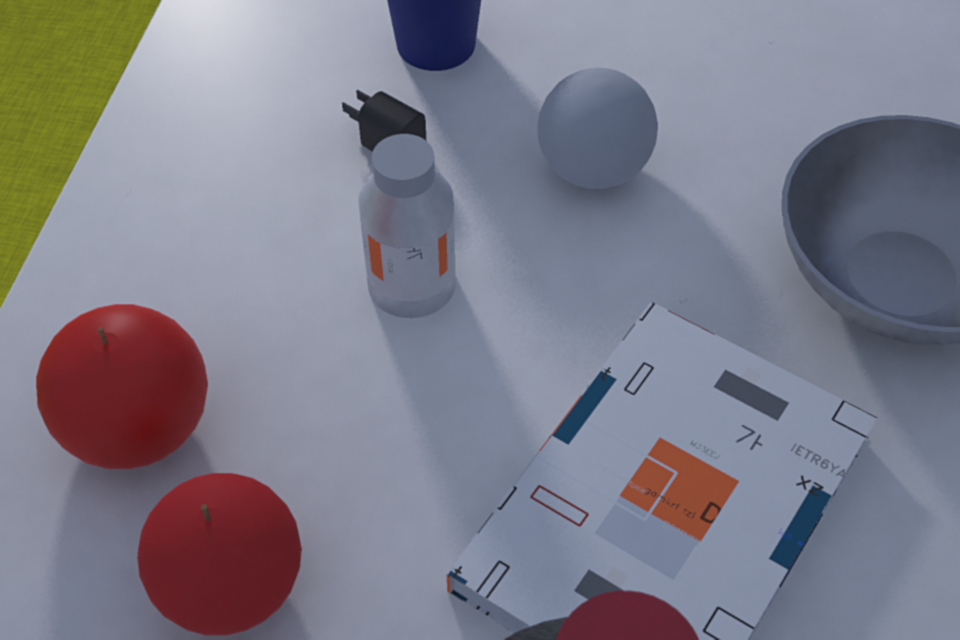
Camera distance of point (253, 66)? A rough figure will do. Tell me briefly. Somewhere near 0.81 m.
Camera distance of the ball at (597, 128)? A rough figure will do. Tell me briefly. Somewhere near 0.70 m.
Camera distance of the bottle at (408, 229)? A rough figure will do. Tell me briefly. Somewhere near 0.64 m.
